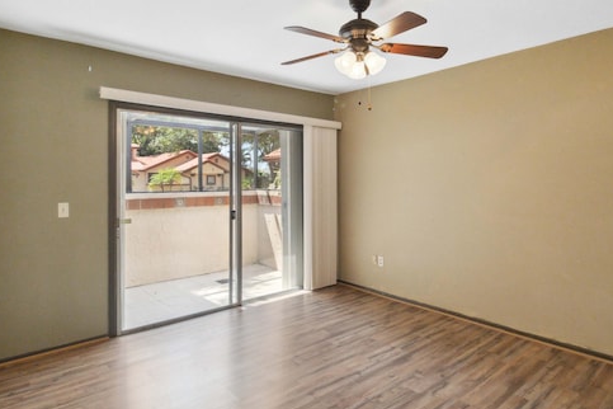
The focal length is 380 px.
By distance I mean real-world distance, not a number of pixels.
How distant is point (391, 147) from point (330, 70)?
1.16 m

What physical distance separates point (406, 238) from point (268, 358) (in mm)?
2051

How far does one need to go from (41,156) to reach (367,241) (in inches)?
134

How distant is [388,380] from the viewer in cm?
269

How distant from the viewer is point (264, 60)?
351cm

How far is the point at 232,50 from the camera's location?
3.24 m

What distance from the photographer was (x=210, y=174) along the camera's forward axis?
3.95 metres

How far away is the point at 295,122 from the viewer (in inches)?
175

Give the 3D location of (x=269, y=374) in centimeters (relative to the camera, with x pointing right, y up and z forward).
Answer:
(-26, -119, 279)

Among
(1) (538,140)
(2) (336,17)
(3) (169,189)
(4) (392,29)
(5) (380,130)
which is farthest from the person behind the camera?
(5) (380,130)

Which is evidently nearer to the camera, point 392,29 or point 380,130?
point 392,29

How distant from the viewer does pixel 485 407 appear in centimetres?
239

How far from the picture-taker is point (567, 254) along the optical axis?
3.06 metres

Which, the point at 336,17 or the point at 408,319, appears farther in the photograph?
the point at 408,319

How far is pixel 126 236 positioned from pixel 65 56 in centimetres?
158

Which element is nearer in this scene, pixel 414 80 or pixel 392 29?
pixel 392 29

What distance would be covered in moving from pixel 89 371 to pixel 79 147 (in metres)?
1.70

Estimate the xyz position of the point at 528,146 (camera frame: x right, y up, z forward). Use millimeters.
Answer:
(1911, 502, 3225)

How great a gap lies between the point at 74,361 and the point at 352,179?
11.0 feet

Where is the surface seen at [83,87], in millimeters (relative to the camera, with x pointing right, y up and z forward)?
(-1839, 975, 3122)

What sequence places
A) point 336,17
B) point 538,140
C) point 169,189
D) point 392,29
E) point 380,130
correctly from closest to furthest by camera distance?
point 392,29, point 336,17, point 538,140, point 169,189, point 380,130

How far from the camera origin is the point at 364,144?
4652 mm

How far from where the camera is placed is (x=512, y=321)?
344 centimetres
